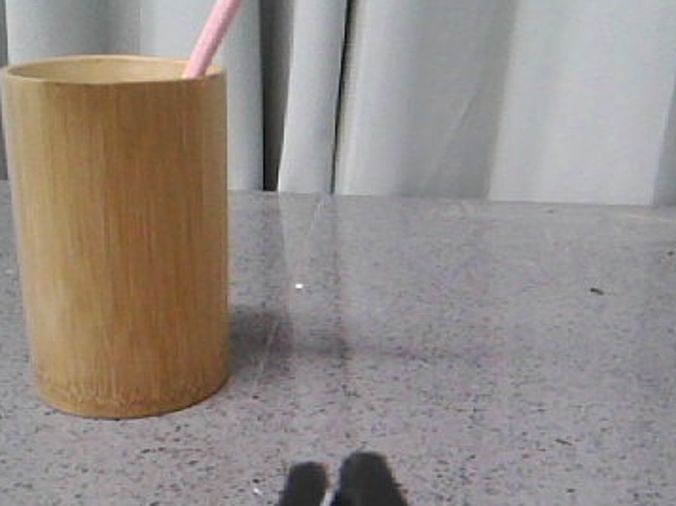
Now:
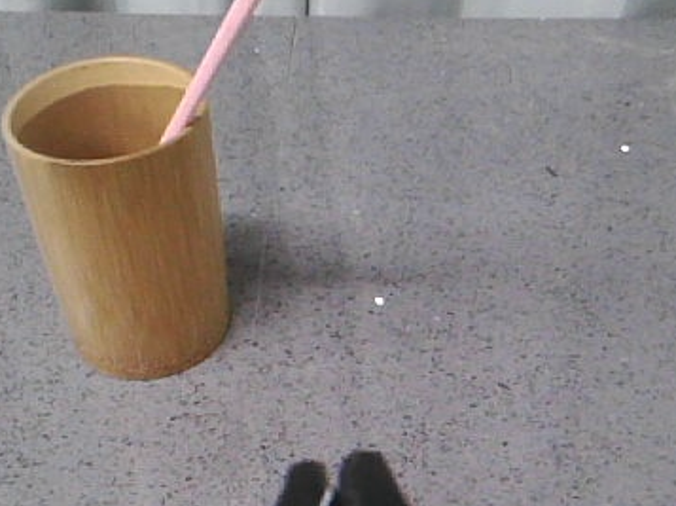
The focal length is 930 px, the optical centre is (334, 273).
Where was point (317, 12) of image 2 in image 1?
[342, 192]
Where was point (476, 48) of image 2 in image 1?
[504, 215]
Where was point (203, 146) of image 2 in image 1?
[216, 108]
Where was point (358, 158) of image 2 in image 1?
[382, 276]
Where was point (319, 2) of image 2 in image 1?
[343, 185]
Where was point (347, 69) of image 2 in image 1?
[371, 223]
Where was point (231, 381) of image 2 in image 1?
[223, 424]
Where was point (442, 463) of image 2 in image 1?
[489, 504]
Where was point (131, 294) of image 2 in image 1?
[114, 278]
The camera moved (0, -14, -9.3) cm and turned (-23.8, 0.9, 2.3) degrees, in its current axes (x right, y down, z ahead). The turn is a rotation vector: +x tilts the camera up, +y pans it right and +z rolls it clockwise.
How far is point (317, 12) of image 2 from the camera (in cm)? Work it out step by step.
Same point in image 1: (342, 192)
Lens distortion: small
With the camera's turn undone = (342, 192) rotated by (23.8, -0.9, -2.3) degrees = (315, -238)
Disparity in y = -238 − 12 = -250 px
Pixels from centre = -238 − 273 = -511 px
Depth = (focal length × move down − pixels from centre × move ahead) / disparity = (930 × (-14) − (-511) × (-9.3)) / (-250) = (-13020 − 4752.3) / (-250) = -17772.3 / (-250) = 71.1 cm
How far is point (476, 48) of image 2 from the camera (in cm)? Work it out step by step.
Same point in image 1: (504, 215)
Lens distortion: small
With the camera's turn undone = (504, 215) rotated by (23.8, -0.9, -2.3) degrees = (498, -215)
Disparity in y = -215 − 48 = -263 px
Pixels from centre = -215 − 273 = -488 px
Depth = (focal length × move down − pixels from centre × move ahead) / disparity = (930 × (-14) − (-488) × (-9.3)) / (-263) = (-13020 − 4538.4) / (-263) = -17558.4 / (-263) = 66.8 cm
